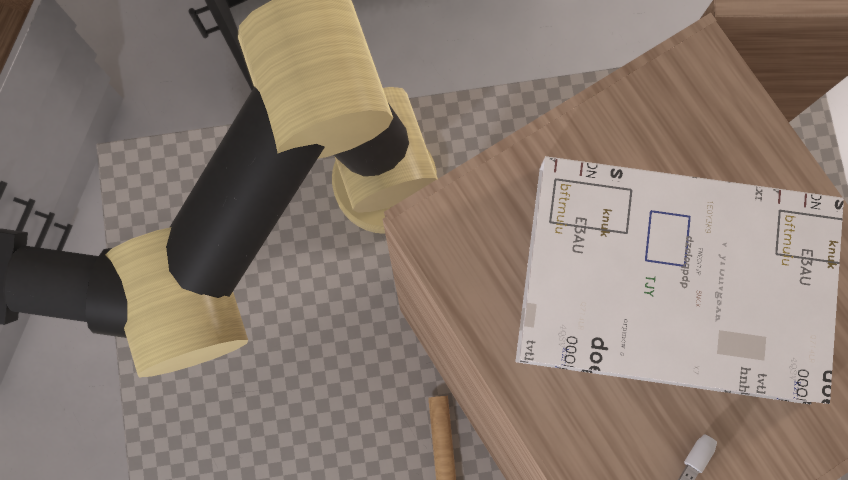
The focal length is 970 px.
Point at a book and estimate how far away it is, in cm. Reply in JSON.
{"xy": [682, 281], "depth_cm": 63.1}
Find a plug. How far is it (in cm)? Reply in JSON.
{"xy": [698, 457], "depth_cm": 62.9}
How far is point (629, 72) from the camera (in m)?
0.688
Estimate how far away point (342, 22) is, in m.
0.808
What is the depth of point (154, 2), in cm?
216.2
